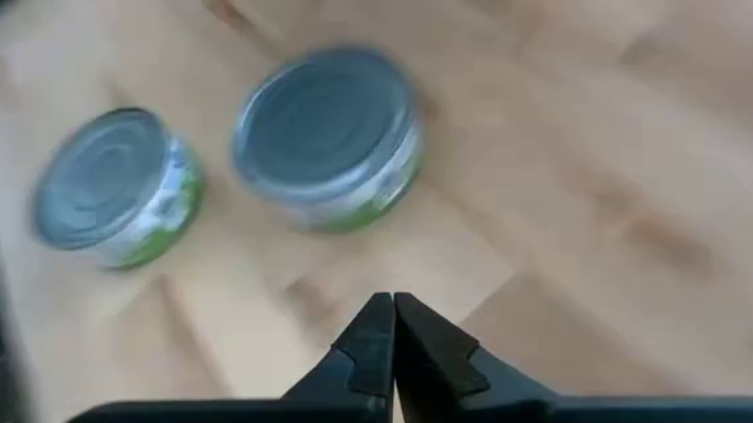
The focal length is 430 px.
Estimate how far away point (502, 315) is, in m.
0.163
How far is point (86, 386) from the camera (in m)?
0.206
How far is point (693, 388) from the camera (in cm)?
13.6
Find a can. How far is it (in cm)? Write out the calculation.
Position in the image: (326, 145)
Opposite edges: (270, 201), (400, 71)
Span in the image = √((400 - 270)² + (201 - 71)²) = 184 px
Actual span ≈ 7.9 cm
Depth = focal length · actual span / span in the image = 430 · 7.9 / 184 = 18.5 cm
